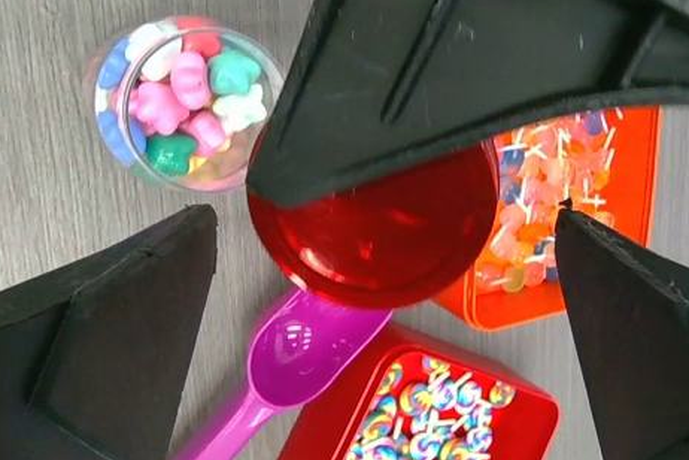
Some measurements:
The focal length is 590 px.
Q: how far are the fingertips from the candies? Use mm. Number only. 134
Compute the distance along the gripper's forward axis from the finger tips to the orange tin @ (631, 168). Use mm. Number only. 219
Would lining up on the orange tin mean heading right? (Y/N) Y
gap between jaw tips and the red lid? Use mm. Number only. 5
